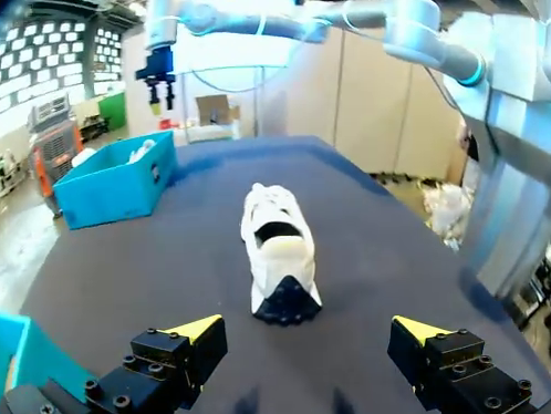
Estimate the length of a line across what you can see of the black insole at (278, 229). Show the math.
Actual size ≈ 4.9 cm
Endpoints: (255, 234), (295, 227)
Size in the image = √((295 − 255)² + (234 − 227)²) = 41 px
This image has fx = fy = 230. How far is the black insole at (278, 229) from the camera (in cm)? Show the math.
Depth = focal length × actual size ÷ size in the image = 230 × 4.9 ÷ 41 = 27.5 cm
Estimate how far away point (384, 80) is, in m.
1.95
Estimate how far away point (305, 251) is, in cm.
25.7
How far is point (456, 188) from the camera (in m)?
2.18
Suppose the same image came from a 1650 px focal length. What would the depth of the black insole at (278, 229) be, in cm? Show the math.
Depth = focal length × actual size ÷ size in the image = 1650 × 4.9 ÷ 41 = 197.2 cm
